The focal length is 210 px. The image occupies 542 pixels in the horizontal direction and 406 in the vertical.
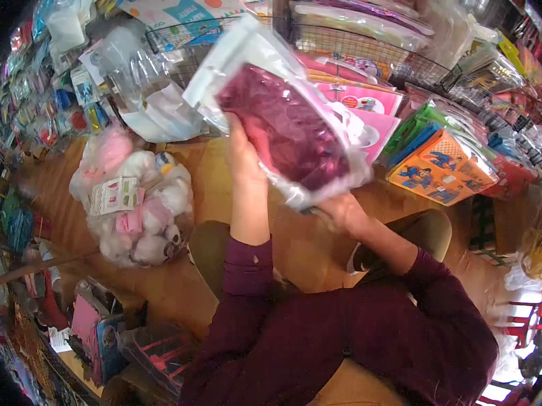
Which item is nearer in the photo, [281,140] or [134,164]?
[281,140]

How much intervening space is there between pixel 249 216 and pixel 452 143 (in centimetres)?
49.2

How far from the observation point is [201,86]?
24.6 centimetres

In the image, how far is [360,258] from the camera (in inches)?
26.67

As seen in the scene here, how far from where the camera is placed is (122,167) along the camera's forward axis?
726mm

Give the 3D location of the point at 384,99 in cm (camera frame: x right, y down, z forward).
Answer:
(25.5, -23.8, 38.0)

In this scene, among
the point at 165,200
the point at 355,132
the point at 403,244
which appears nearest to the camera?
the point at 355,132

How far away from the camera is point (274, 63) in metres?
0.198

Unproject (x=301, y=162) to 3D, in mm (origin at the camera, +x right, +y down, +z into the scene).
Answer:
(41, -55, 274)

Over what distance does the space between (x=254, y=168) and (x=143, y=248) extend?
2.002 feet

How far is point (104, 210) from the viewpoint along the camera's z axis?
0.563 m

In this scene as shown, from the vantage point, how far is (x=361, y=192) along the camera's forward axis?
32.71 inches

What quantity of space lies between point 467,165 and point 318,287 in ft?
2.320

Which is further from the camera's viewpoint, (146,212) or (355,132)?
(146,212)

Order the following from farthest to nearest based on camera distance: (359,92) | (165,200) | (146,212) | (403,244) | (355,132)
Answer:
1. (165,200)
2. (146,212)
3. (359,92)
4. (403,244)
5. (355,132)

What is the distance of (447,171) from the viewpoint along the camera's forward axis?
0.429m

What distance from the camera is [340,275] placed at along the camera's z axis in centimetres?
76.1

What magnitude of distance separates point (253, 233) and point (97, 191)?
0.686 metres

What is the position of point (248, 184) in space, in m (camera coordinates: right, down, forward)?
(-0.031, -0.025, 0.289)

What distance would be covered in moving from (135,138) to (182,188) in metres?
0.408

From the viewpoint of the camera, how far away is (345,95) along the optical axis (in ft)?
1.269

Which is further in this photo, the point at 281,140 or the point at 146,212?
the point at 146,212

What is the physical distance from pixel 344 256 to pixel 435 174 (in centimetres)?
45.7
